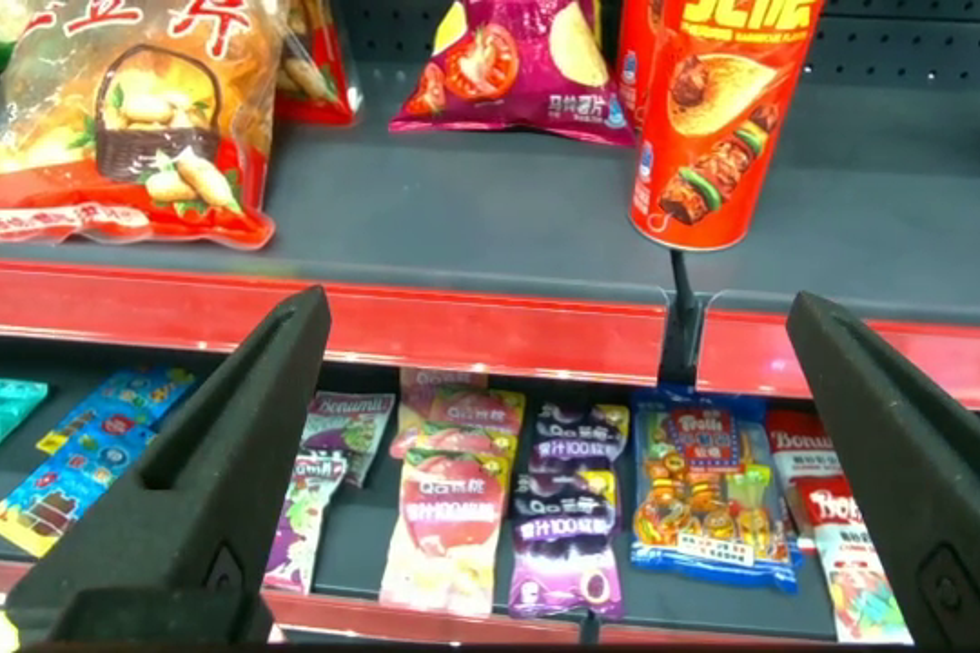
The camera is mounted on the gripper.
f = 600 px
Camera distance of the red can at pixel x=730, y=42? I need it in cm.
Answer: 25.2 cm.
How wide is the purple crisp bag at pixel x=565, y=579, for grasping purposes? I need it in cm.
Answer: 9.8 cm.
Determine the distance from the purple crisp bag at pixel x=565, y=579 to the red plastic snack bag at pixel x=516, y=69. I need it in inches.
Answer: 18.4 in.
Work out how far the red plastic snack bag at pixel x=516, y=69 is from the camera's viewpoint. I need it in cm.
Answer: 38.0 cm.
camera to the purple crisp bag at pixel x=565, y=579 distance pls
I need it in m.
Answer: 0.593 m.
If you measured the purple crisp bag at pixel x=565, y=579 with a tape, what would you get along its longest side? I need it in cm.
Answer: 14.2 cm.
